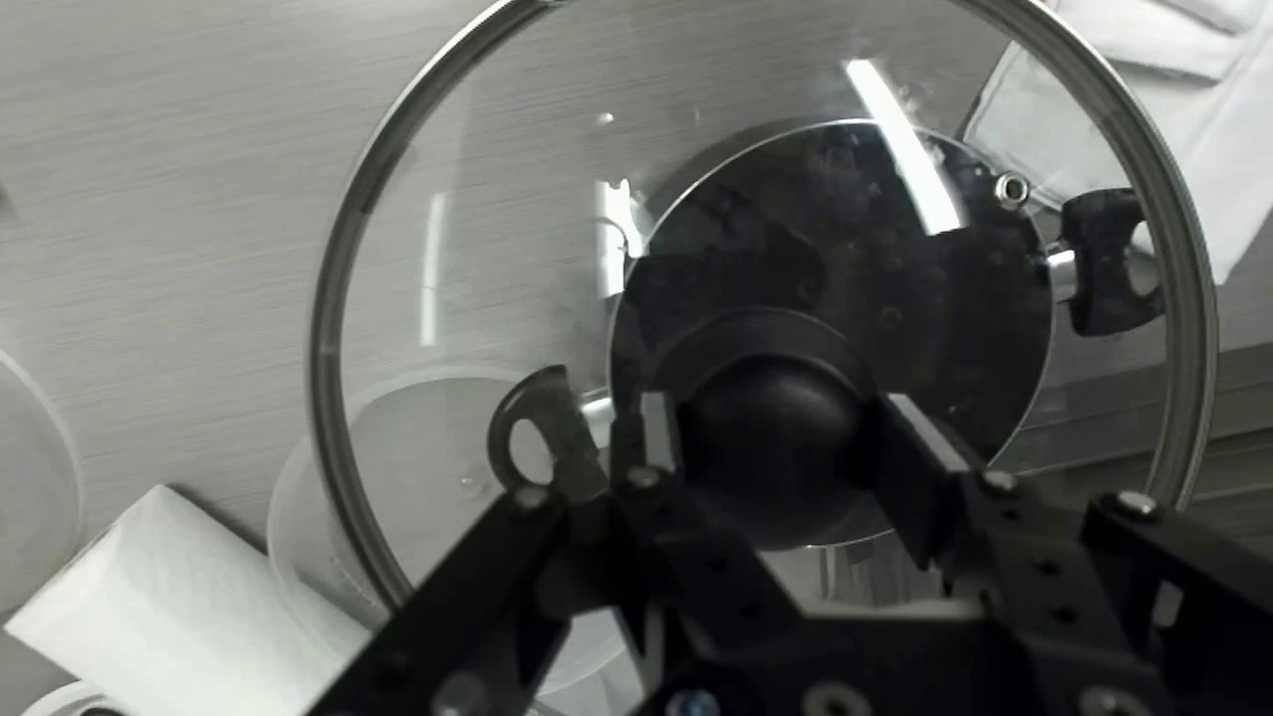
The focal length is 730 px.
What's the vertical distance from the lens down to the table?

465 millimeters

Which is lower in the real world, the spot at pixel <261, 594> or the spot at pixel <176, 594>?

The spot at pixel <261, 594>

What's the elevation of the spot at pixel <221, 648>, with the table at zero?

82 millimeters

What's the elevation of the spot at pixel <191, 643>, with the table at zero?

90 millimeters

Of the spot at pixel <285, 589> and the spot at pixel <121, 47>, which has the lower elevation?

The spot at pixel <121, 47>

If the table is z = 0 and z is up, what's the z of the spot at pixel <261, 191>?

0 millimeters

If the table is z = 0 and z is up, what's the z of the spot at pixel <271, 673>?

68 millimeters

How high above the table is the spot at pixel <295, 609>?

41 millimeters

